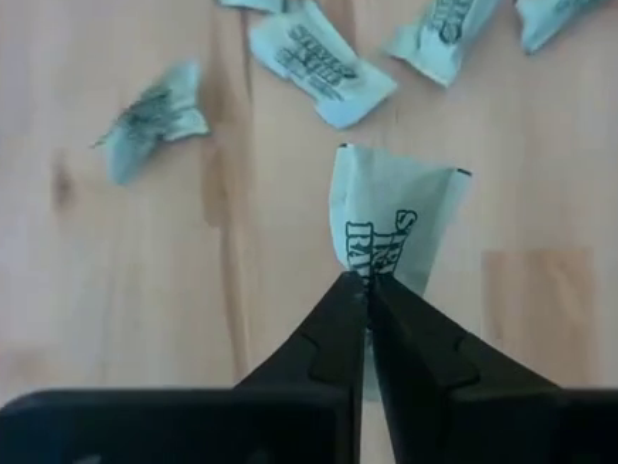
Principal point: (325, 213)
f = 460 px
1. Provide the 3D position vector of the pale green Stevia sachet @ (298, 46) in the camera's frame, axes x right, y up, z forward, in mm.
(-11, 65, 180)
